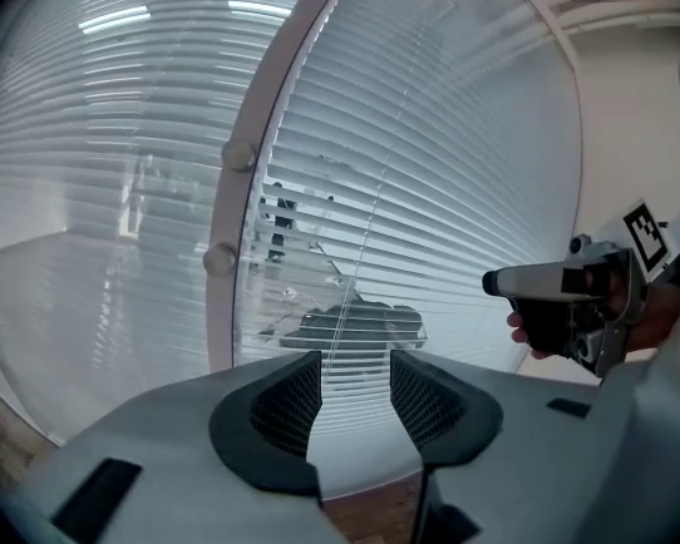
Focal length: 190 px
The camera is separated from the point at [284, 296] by 0.259 metres.
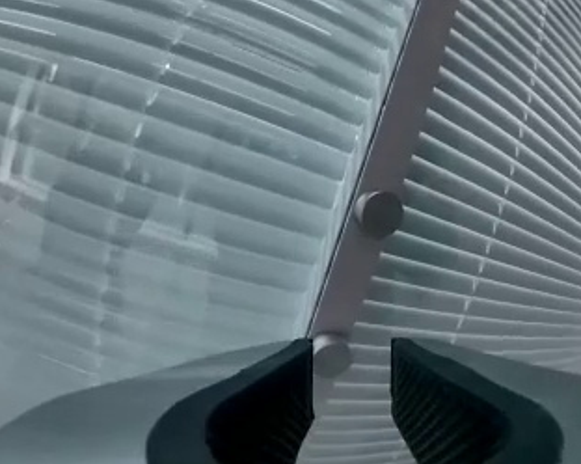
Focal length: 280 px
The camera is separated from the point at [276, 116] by 0.192 metres.
